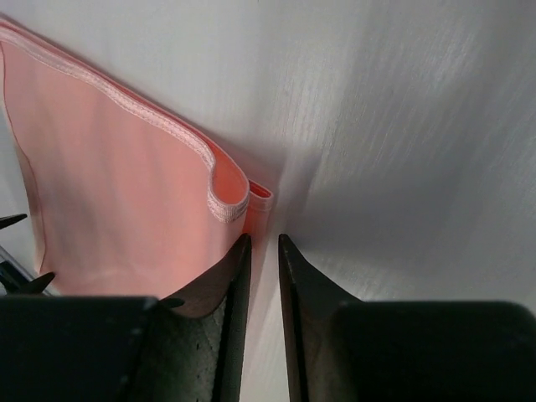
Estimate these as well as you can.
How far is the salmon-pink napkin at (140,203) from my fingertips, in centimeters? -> 8.8
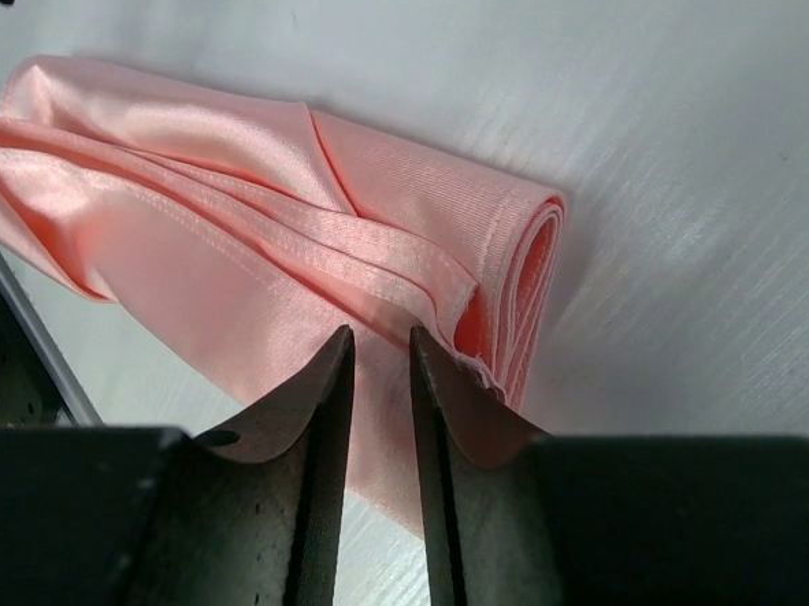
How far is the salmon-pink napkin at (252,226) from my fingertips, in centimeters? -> 6.0
